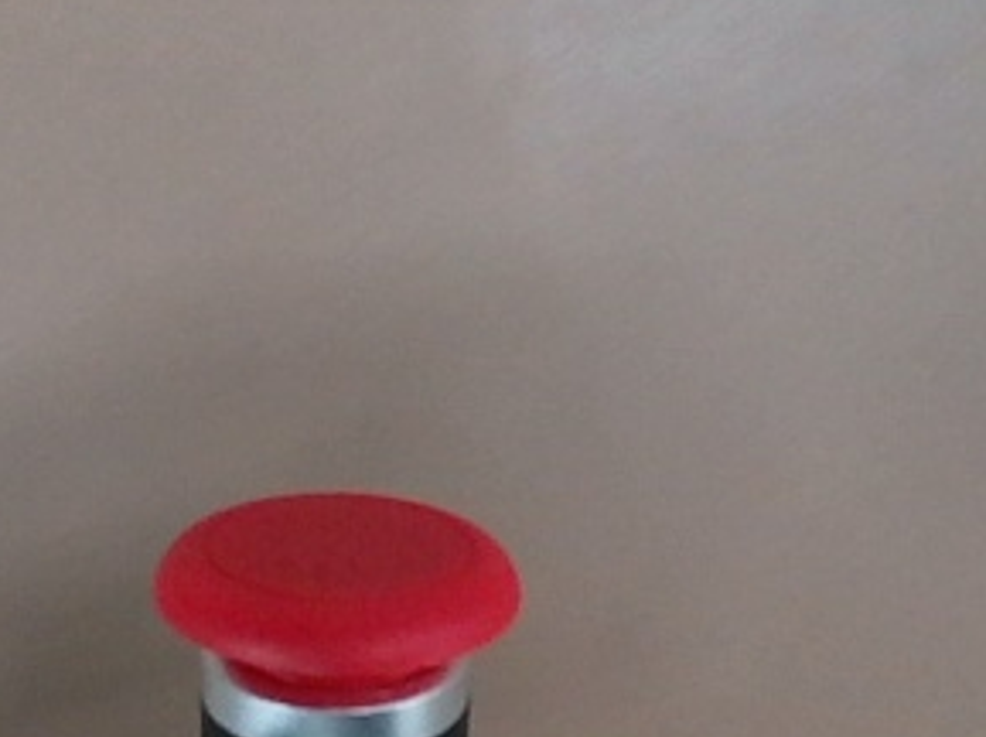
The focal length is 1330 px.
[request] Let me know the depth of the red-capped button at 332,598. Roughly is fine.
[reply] It's roughly 14 cm from the lens.
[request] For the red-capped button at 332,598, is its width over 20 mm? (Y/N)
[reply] Y.
